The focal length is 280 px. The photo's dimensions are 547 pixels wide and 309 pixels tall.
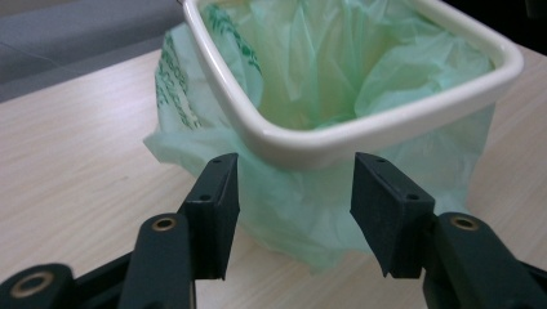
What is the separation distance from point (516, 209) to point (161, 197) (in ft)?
1.125

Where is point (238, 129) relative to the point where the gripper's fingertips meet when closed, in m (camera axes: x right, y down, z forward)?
(-0.027, -0.021, 0.030)

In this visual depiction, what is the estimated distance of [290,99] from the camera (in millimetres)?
244

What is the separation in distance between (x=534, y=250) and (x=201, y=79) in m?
0.310

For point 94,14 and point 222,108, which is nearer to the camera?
point 222,108

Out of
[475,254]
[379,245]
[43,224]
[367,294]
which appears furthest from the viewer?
[43,224]

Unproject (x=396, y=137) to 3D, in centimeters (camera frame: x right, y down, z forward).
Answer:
(6.2, -0.9, 14.1)

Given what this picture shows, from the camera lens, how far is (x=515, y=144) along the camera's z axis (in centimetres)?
31.8

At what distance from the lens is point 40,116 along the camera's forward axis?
1.111 ft

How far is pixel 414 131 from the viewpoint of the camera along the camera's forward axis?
146 mm

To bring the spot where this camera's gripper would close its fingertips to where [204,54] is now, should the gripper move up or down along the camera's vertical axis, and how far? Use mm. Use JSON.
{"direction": "up", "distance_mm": 65}

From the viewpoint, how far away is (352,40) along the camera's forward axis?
0.758 ft

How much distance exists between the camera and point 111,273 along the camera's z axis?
0.208 feet

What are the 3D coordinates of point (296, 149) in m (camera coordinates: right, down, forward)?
(0.011, -0.002, 0.128)

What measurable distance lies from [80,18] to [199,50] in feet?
7.233

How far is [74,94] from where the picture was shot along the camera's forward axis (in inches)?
14.38

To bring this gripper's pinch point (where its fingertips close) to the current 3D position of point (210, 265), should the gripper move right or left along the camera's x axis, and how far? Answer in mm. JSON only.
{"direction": "left", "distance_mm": 26}

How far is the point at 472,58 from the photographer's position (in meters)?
0.166

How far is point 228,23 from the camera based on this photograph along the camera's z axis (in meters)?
0.187

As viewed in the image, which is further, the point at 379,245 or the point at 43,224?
the point at 43,224

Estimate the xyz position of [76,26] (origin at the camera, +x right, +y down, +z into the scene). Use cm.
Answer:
(-123.7, -81.3, 174.9)

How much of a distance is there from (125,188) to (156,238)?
24.7 cm

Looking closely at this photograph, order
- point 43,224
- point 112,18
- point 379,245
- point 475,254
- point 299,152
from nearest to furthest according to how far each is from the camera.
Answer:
1. point 475,254
2. point 379,245
3. point 299,152
4. point 43,224
5. point 112,18

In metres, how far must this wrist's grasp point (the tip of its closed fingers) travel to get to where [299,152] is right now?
0.017

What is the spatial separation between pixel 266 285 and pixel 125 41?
1835 millimetres

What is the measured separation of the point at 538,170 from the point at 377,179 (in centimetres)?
32.8

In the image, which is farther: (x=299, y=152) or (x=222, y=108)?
(x=222, y=108)
